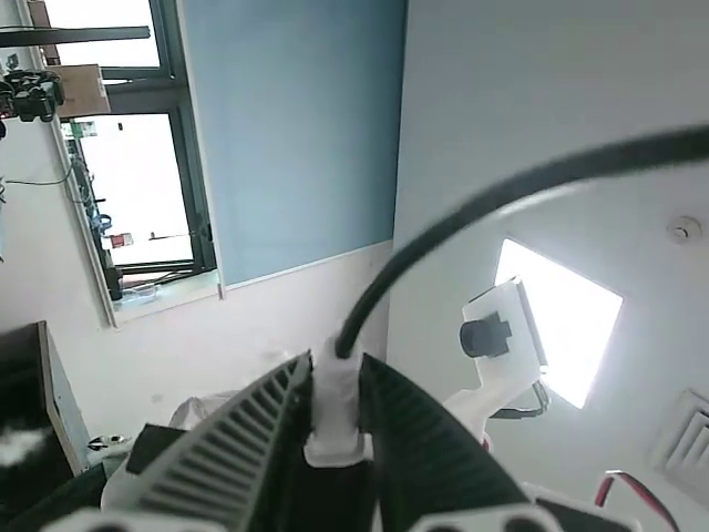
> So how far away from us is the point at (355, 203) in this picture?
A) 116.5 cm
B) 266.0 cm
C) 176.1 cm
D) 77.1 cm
B
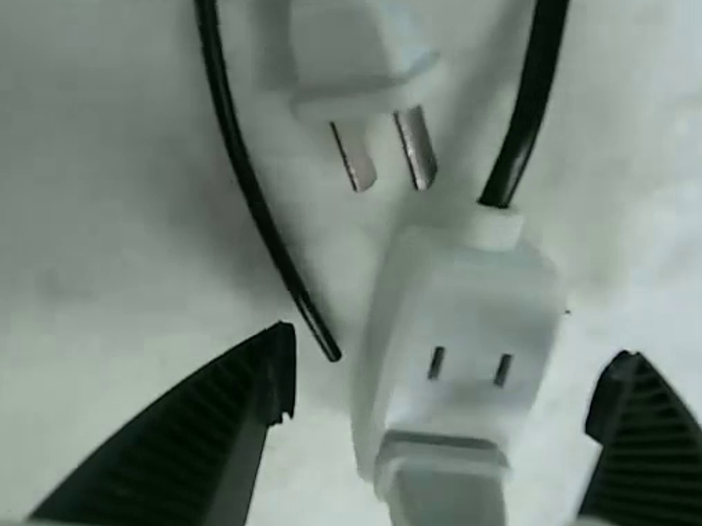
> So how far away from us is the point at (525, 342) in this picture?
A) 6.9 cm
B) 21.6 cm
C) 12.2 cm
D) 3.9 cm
C
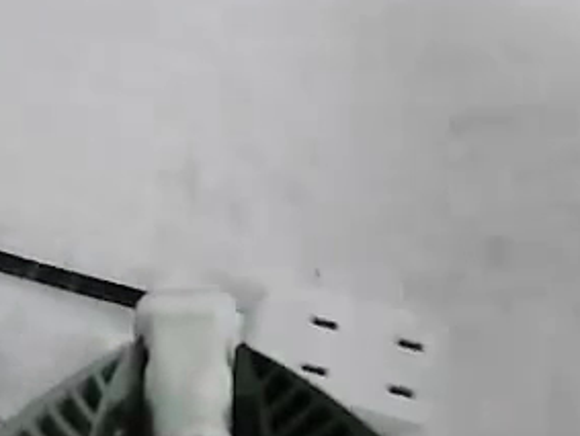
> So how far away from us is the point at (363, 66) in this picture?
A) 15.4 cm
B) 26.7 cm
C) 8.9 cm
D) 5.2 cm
B
